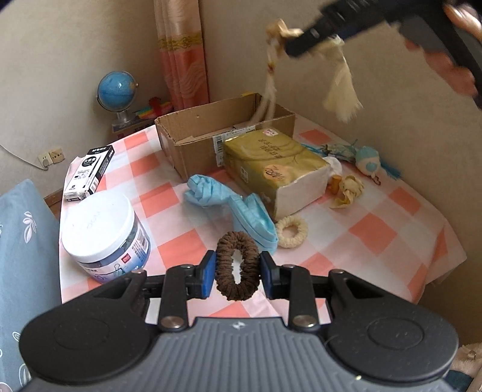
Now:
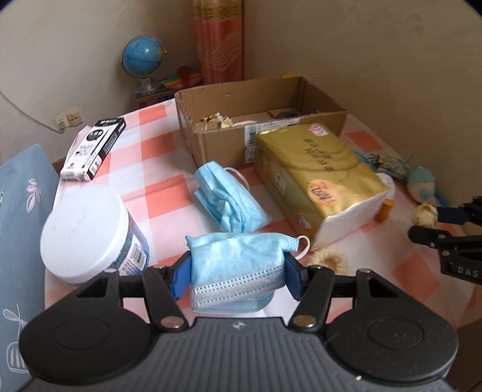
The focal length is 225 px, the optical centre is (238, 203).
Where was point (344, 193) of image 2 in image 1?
[291, 170]
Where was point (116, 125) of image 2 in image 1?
[106, 152]
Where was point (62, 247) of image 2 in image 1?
[82, 235]
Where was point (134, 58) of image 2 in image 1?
[109, 93]
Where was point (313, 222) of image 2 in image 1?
[271, 196]
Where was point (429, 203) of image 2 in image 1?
[378, 173]
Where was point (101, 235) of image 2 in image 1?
[115, 221]
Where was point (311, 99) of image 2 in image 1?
[266, 110]
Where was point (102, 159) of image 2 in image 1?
[99, 180]
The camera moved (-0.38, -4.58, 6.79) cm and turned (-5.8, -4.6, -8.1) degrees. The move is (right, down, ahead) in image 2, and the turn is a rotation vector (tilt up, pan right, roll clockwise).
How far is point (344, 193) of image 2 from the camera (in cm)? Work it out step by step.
Same point in image 1: (291, 170)
Lens distortion: too large to triangulate
Depth ~ 18.8 cm
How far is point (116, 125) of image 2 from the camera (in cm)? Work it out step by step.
Same point in image 1: (106, 152)
Lens distortion: too large to triangulate
Depth ~ 34.9 cm
